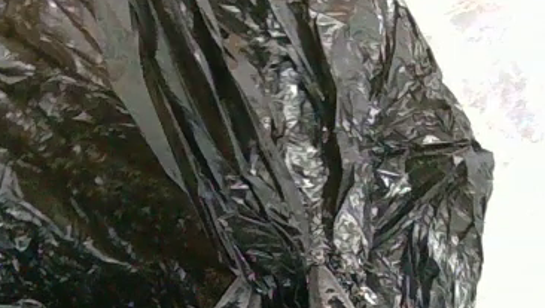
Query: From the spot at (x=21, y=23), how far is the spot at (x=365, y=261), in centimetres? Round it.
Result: 12 centimetres
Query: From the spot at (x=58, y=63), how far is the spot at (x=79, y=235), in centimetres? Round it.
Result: 5 centimetres
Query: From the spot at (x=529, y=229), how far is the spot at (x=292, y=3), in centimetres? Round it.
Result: 23 centimetres
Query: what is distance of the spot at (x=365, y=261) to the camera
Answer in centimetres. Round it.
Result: 16 centimetres
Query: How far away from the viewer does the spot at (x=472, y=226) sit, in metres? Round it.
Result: 0.18 metres
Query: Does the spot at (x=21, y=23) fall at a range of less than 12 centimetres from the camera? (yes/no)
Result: no
